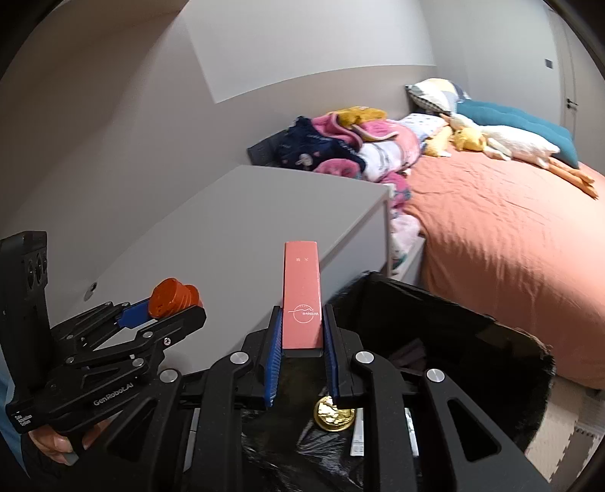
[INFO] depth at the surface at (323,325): 10.9 centimetres.
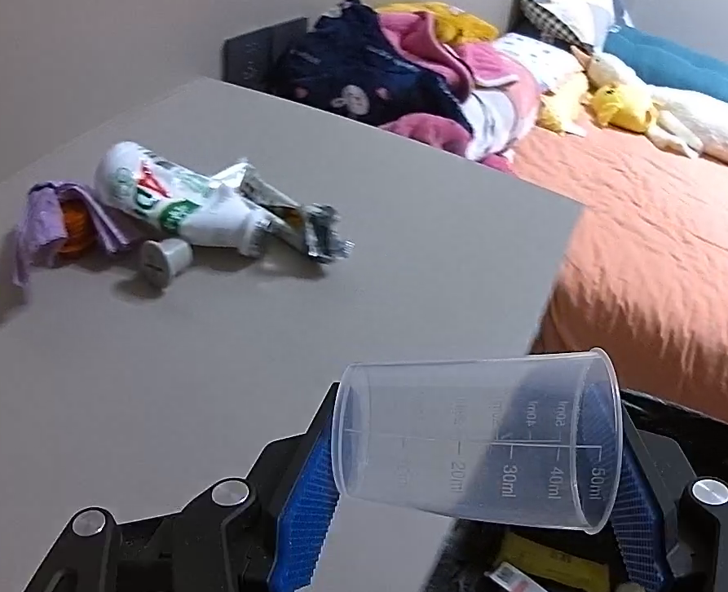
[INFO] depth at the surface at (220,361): 28.5 centimetres.
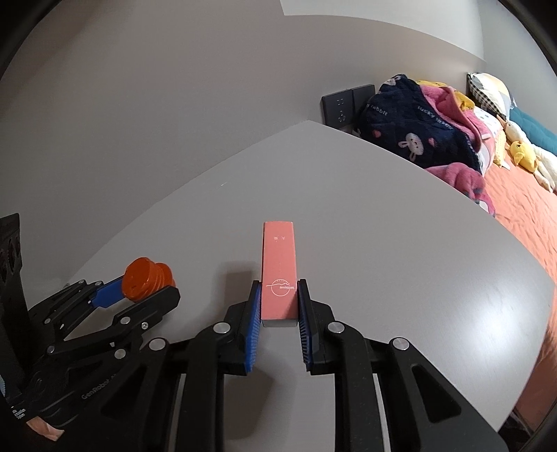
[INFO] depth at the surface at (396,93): 32.3 centimetres.
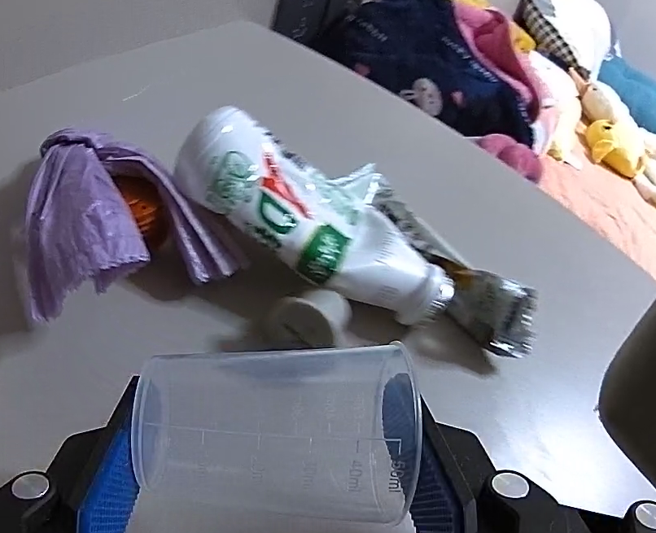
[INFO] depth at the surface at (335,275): 21.8 centimetres.
